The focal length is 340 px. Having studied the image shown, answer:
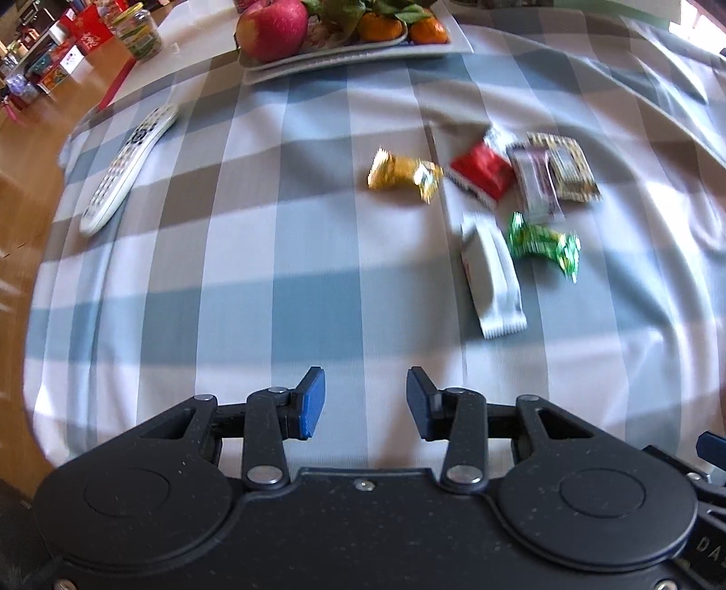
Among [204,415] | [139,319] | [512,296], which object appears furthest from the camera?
[139,319]

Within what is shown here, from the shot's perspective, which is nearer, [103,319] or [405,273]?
[405,273]

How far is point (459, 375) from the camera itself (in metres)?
0.19

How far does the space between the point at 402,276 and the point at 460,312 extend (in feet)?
0.15

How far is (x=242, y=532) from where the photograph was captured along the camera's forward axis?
0.145 ft

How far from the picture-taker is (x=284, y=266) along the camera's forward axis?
239 millimetres

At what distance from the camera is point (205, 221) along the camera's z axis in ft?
0.86

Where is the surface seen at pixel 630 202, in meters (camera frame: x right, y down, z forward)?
(0.225, -0.079, 0.215)

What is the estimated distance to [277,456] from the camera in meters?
0.07

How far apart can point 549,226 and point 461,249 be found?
74mm

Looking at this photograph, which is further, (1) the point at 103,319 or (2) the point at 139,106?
(2) the point at 139,106

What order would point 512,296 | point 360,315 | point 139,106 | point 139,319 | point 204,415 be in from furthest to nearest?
point 139,106 → point 139,319 → point 360,315 → point 512,296 → point 204,415

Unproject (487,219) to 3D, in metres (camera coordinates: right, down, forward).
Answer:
(0.083, -0.053, 0.219)

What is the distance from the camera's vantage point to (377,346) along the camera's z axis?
21.4 centimetres

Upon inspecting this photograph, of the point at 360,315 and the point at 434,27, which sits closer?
the point at 360,315

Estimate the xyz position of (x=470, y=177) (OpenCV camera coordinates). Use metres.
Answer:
(0.077, -0.089, 0.234)

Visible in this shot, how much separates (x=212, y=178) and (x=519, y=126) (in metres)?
0.28

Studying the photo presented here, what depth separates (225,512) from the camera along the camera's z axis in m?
0.05

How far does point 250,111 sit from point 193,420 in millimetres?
322

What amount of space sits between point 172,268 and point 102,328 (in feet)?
0.33

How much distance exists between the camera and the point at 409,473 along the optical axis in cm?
6.2

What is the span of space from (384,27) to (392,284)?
0.26 meters

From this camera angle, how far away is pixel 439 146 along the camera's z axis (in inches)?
9.88
